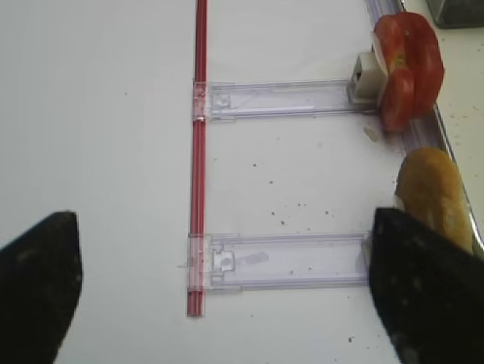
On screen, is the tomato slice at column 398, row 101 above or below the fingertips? The tomato slice at column 398, row 101 appears above the fingertips in the picture.
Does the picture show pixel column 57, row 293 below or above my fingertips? In the picture, pixel column 57, row 293 is below the fingertips.
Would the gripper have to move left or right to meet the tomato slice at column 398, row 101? Looks like right.
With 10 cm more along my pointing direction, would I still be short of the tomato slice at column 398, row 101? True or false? true
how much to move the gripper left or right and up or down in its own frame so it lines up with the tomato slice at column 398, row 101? The gripper should go 12.7 cm right and 3.4 cm down.
